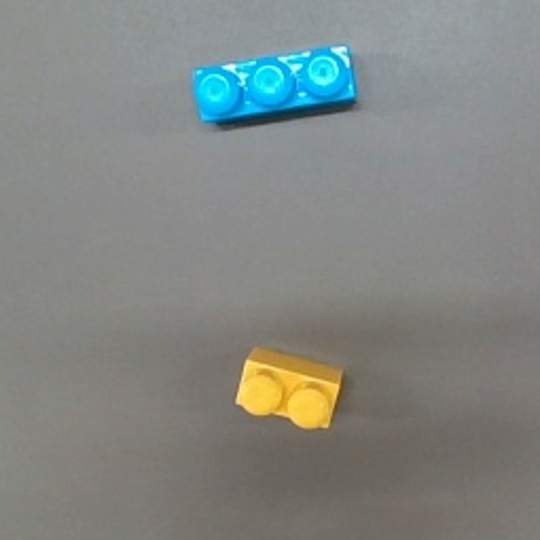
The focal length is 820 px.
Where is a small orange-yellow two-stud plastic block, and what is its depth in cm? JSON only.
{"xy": [282, 384], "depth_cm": 51.8}
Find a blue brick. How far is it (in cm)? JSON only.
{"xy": [301, 81], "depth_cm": 47.6}
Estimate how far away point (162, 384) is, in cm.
56.4
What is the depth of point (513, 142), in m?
0.522
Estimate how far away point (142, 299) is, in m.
0.552
